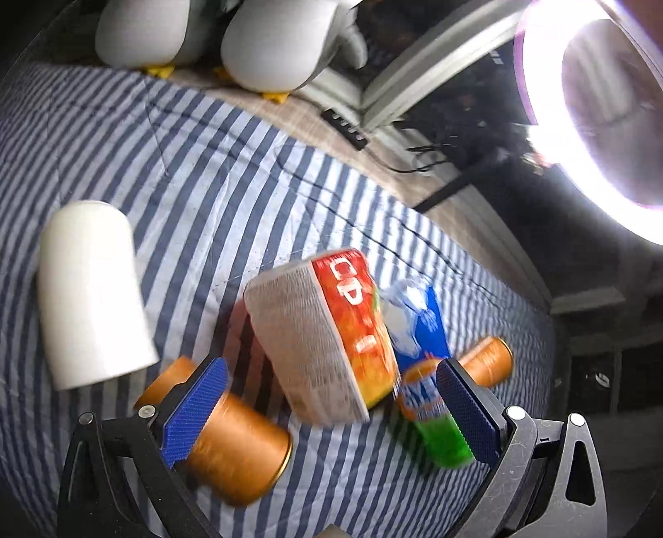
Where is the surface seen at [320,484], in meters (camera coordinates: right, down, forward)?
(-0.012, 0.187, 0.181)

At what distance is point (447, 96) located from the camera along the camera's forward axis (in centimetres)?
24.9

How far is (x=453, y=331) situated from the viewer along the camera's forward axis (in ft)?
0.996

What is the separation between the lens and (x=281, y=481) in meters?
0.166

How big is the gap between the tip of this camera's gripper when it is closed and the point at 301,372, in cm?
2.6

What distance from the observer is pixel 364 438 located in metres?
0.214

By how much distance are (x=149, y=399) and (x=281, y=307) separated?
94 millimetres

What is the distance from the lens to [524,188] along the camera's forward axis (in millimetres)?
351

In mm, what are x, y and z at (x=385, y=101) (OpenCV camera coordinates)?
(68, -234, 264)

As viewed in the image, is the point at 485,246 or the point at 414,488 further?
the point at 485,246

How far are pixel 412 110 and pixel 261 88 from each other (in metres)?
0.208

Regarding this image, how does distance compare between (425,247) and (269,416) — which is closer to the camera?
(269,416)

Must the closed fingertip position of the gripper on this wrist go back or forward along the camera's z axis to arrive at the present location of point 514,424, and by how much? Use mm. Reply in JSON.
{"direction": "back", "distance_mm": 77}

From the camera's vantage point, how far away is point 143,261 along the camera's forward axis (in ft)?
0.481

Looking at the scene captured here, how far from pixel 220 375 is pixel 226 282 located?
0.094 meters

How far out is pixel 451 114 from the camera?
0.271 metres

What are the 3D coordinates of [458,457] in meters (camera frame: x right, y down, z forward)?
(0.123, 0.171, 0.183)

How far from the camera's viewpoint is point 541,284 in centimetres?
58.5

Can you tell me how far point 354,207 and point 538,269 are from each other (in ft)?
2.071

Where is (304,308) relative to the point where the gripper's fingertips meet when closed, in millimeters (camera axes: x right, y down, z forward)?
(-15, -21, 5)

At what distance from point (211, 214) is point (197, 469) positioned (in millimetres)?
179

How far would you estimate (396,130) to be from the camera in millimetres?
318

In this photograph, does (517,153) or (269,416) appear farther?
(517,153)

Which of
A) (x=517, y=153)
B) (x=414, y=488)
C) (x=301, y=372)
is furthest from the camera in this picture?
(x=414, y=488)

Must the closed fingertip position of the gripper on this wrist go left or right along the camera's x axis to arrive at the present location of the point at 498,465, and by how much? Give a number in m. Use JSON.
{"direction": "right", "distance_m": 0.043}

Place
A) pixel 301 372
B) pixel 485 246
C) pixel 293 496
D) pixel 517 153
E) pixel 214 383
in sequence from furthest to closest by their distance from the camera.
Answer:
pixel 485 246
pixel 517 153
pixel 293 496
pixel 301 372
pixel 214 383

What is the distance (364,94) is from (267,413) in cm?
39.4
